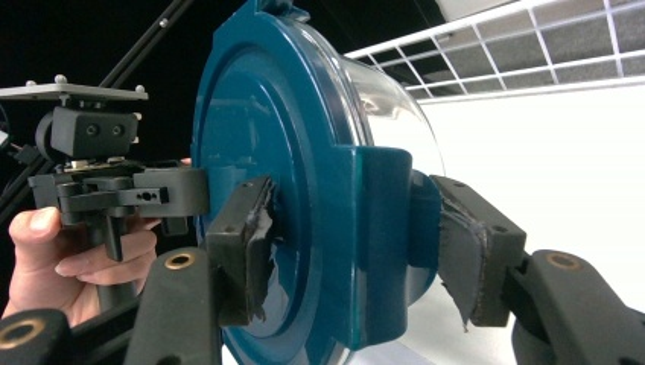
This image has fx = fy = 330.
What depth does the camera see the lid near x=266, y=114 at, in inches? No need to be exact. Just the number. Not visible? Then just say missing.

4

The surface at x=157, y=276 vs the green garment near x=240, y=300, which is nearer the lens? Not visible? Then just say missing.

missing

